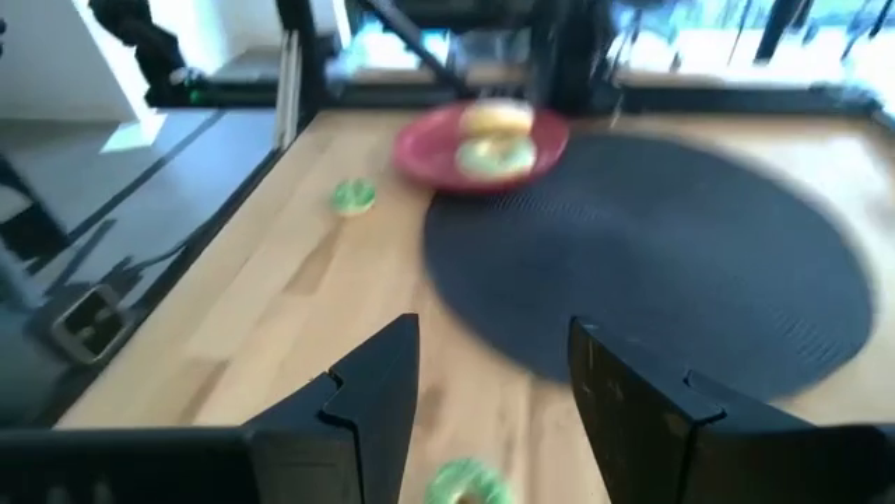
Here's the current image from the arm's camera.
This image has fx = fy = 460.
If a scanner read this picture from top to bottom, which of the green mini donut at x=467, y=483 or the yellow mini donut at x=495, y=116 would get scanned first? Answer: The yellow mini donut
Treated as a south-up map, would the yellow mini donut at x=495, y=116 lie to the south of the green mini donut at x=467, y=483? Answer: Yes
